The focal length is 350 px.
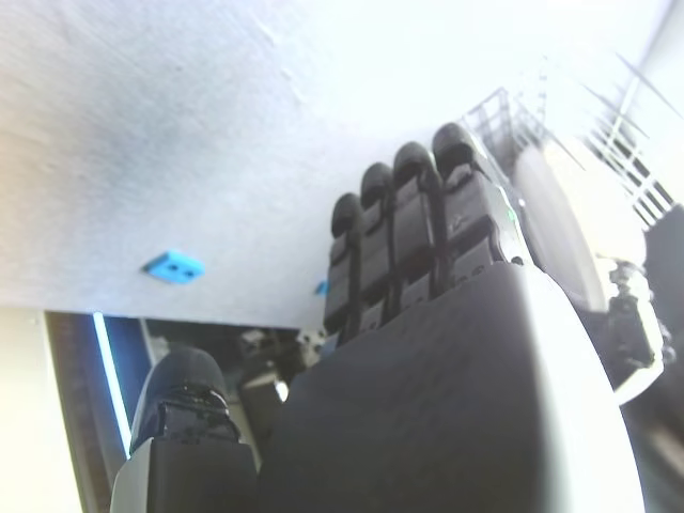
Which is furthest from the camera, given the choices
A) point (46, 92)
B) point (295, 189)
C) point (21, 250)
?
point (295, 189)

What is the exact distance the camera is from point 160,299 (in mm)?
346

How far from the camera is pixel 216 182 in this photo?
0.254 m

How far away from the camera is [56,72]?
0.152 meters

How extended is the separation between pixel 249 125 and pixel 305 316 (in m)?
0.412

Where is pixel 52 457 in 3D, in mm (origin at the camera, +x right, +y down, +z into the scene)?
(-363, 215, 396)

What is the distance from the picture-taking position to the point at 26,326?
45.2cm

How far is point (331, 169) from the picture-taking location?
30.1cm

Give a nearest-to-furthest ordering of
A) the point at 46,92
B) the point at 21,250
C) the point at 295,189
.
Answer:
the point at 46,92 < the point at 21,250 < the point at 295,189

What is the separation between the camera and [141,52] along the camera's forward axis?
16.3cm

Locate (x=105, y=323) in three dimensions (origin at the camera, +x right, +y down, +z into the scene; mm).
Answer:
(-404, 78, 541)

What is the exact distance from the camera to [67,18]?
13.9 centimetres

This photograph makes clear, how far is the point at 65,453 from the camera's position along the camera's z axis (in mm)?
406

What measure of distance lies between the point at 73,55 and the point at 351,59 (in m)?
0.143

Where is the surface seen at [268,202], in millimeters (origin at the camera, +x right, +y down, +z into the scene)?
(-83, -60, 301)

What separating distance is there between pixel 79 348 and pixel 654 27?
2.639 feet

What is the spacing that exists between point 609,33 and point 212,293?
475mm

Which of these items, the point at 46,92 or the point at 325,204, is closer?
the point at 46,92

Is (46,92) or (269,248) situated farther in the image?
(269,248)

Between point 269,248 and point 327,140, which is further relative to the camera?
point 269,248

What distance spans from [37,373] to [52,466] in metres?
0.118

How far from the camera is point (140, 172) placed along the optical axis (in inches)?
8.55

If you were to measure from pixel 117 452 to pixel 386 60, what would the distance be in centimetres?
54.4
